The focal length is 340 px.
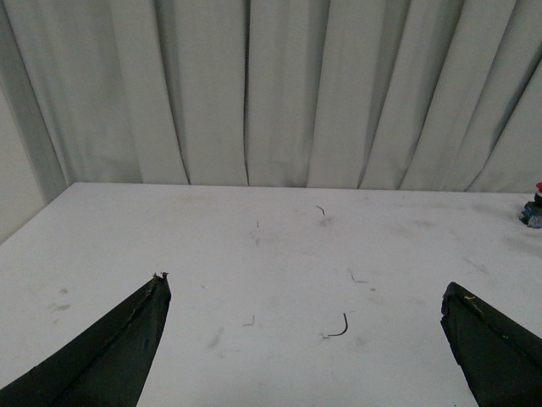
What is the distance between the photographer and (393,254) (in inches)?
20.72

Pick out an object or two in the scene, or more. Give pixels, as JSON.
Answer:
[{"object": "thin curved wire scrap", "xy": [346, 326]}]

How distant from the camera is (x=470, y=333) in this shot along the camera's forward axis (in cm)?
8.8

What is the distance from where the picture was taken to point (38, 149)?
1.983 ft

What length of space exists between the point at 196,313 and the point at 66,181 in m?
0.465

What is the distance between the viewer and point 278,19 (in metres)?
0.511

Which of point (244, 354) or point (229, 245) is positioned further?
point (229, 245)

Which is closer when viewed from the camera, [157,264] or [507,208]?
[157,264]

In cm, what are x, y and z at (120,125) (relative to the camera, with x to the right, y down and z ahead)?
(-28.4, -15.4, 63.2)

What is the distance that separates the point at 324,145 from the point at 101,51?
0.412 meters

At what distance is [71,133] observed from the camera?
2.093 ft

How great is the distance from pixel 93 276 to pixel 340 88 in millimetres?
477

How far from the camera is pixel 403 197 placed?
2.241 feet

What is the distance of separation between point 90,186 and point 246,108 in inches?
14.54

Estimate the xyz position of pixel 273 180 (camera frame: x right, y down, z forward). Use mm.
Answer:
(5, -57, 696)

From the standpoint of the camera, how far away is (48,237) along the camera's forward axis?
1.787 feet

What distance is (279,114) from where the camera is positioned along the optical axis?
602 mm

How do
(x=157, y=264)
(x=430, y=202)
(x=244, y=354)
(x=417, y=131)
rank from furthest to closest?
1. (x=430, y=202)
2. (x=417, y=131)
3. (x=157, y=264)
4. (x=244, y=354)
